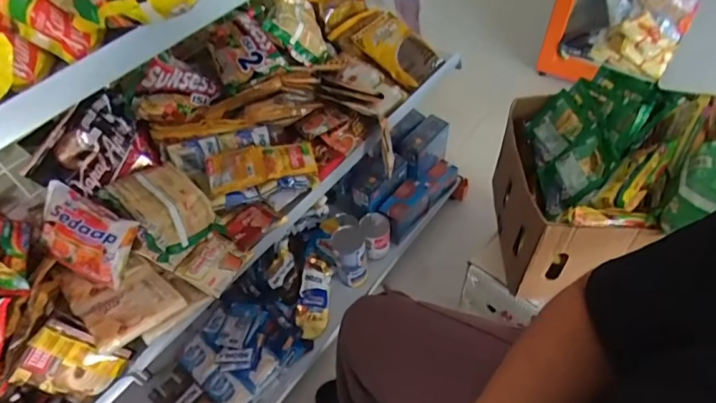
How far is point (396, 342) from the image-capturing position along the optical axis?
1.995 ft

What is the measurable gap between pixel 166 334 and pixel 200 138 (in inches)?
12.61

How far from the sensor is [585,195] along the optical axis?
0.719 metres

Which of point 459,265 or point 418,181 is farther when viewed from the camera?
point 459,265

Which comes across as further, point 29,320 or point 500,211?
point 500,211

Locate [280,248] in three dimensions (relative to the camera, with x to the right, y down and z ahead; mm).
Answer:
(-166, 101, 1016)

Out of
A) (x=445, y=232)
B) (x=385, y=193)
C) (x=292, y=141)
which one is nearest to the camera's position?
(x=292, y=141)

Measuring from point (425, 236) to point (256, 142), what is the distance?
78.7 cm

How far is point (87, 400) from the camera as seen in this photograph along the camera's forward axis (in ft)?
2.039

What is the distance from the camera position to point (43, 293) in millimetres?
605

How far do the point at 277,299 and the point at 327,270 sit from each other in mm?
136

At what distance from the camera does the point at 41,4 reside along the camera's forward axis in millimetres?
402

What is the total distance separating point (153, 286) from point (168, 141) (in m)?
0.252

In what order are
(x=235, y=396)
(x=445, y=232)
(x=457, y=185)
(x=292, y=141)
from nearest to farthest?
1. (x=292, y=141)
2. (x=235, y=396)
3. (x=457, y=185)
4. (x=445, y=232)

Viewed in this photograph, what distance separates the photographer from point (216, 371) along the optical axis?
3.242 ft

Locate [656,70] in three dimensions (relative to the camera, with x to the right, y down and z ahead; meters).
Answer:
(1.030, -0.453, 1.609)

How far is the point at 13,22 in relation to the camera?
383 mm

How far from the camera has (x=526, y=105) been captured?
84.5cm

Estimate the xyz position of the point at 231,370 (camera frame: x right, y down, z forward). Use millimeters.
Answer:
(-263, 350, 987)

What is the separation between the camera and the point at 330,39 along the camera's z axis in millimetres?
993

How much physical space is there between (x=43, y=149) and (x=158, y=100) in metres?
0.174

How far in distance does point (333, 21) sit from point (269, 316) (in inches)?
26.27

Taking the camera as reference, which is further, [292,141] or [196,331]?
[196,331]
